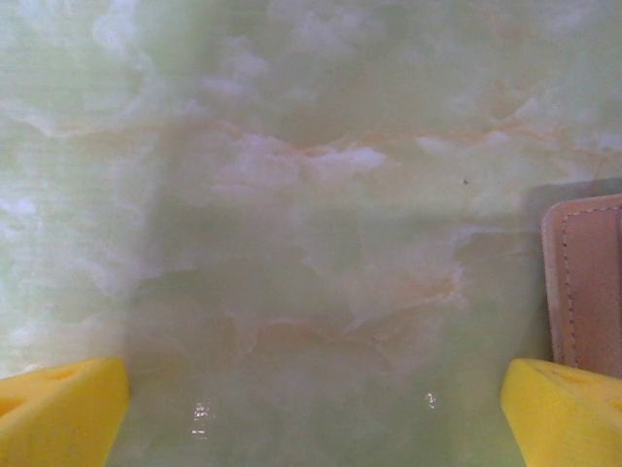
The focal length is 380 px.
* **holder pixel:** (586, 282)
